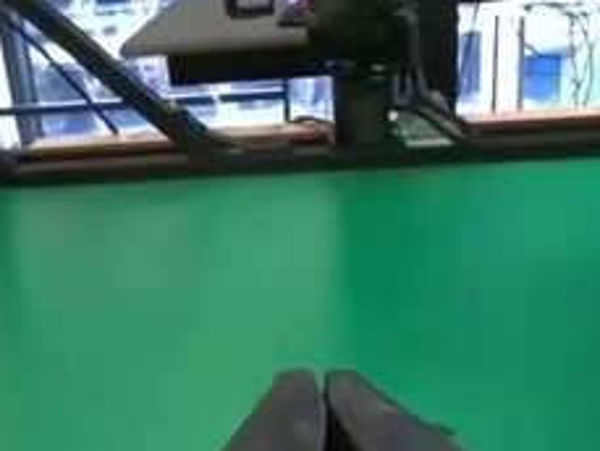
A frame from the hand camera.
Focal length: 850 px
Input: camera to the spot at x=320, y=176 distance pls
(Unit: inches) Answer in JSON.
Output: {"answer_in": 28.2}
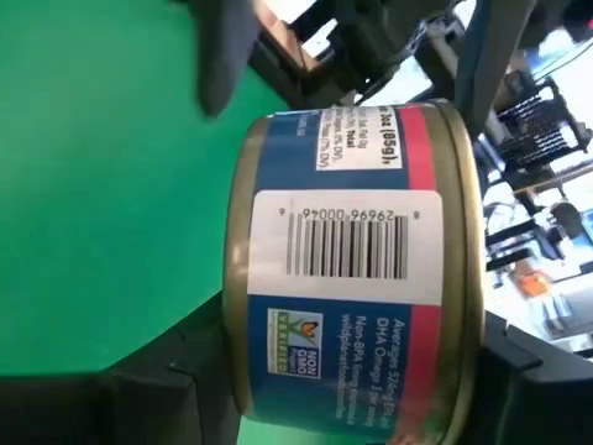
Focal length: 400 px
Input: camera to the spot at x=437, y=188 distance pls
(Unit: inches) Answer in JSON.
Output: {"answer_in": 2.7}
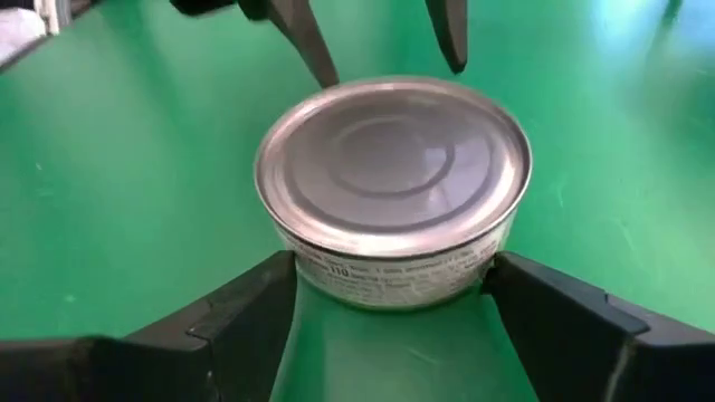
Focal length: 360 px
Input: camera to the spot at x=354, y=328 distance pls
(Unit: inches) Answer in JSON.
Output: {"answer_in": 4.3}
